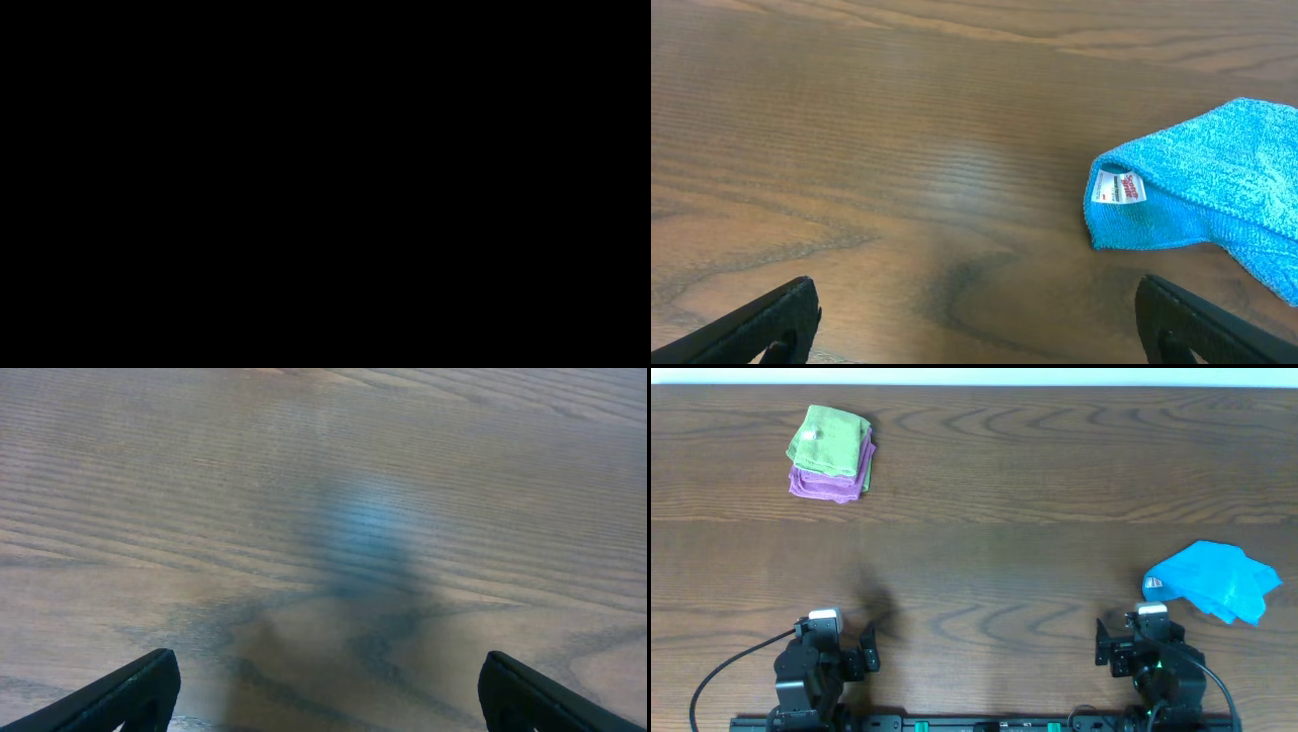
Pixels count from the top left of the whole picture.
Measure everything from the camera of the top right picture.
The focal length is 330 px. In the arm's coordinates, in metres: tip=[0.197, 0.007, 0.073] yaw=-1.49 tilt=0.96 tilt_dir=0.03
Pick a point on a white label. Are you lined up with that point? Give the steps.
White label: pixel (1119, 187)
Going straight down, the gripper lands at: (961, 331)
Gap right in the image ~ 0.094 m
Gap up in the image ~ 0.080 m
Image right, in the arm's axes = (cos(yaw), sin(yaw)) = (cos(-1.49), sin(-1.49)) = (0.081, -0.997)
Image up, in the arm's axes = (-sin(yaw), cos(yaw)) = (0.997, 0.081)
Move = gap right * image right + gap up * image up = 0.094 * (0.081, -0.997) + 0.080 * (0.997, 0.081) = (0.087, -0.087) m
New position = tip + move = (0.197, 0.007) + (0.087, -0.087) = (0.284, -0.080) m
Distance to move = sqrt(0.087**2 + (-0.087)**2) = 0.123 m
Lined up (within 0.02 m)? 0.123 >= 0.02, so no
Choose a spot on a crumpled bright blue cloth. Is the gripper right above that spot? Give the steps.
Crumpled bright blue cloth: pixel (1217, 202)
Going straight down, the gripper lands at: (961, 331)
Gap right in the image ~ 0.137 m
Gap up in the image ~ 0.062 m
Image right, in the arm's axes = (cos(yaw), sin(yaw)) = (cos(-1.49), sin(-1.49)) = (0.081, -0.997)
Image up, in the arm's axes = (-sin(yaw), cos(yaw)) = (0.997, 0.081)
Move = gap right * image right + gap up * image up = 0.137 * (0.081, -0.997) + 0.062 * (0.997, 0.081) = (0.073, -0.132) m
New position = tip + move = (0.197, 0.007) + (0.073, -0.132) = (0.270, -0.125) m
Distance to move = sqrt(0.073**2 + (-0.132)**2) = 0.151 m
Lined up (within 0.02 m)? 0.151 >= 0.02, so no
